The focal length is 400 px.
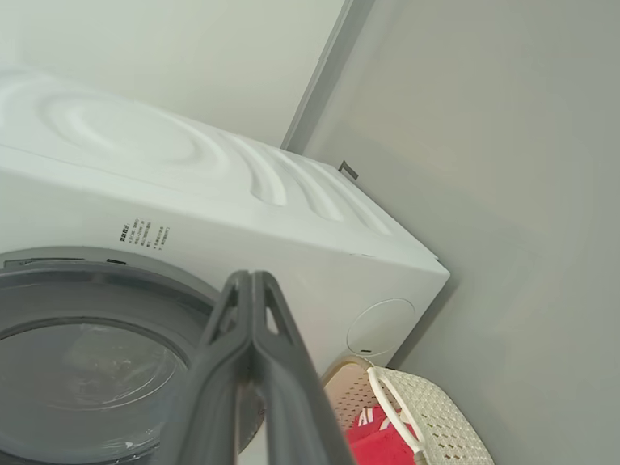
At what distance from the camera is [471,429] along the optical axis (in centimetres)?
44.6

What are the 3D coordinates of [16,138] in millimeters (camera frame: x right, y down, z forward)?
(-238, -78, 289)

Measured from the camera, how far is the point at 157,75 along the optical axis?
733mm

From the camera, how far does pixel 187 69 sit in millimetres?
752

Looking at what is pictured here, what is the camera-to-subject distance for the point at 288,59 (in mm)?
842

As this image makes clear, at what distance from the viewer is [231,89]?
807mm

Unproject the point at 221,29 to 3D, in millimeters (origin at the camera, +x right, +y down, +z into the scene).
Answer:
(-168, -388, 751)

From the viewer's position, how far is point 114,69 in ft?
2.311

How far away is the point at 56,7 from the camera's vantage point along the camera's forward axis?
0.620 metres

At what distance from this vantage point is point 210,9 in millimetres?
727

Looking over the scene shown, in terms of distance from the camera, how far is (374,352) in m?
0.506

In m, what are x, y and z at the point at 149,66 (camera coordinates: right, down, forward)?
(-0.301, -0.316, 0.720)
